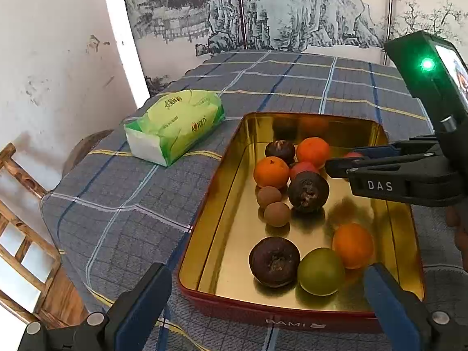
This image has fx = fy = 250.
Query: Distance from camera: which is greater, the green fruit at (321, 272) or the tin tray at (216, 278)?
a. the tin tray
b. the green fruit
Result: a.
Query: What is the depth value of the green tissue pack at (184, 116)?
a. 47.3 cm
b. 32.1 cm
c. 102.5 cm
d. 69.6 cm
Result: b.
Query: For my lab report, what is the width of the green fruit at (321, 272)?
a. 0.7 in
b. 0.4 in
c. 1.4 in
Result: c.
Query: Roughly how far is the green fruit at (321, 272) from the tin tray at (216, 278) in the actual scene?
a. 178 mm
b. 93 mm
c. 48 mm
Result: b.
